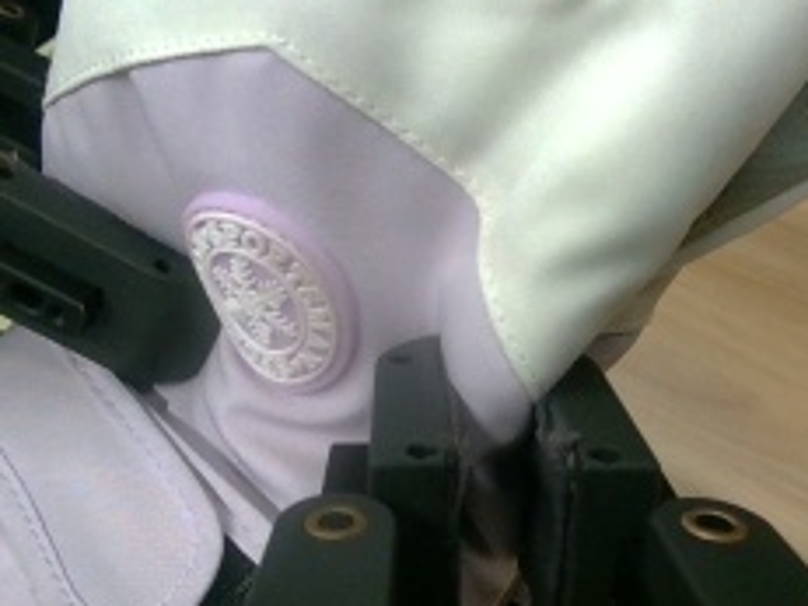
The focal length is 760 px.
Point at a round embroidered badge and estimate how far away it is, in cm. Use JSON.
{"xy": [264, 285], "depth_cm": 9.3}
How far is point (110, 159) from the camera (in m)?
0.097
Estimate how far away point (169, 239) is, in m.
0.103
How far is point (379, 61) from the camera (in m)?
0.079
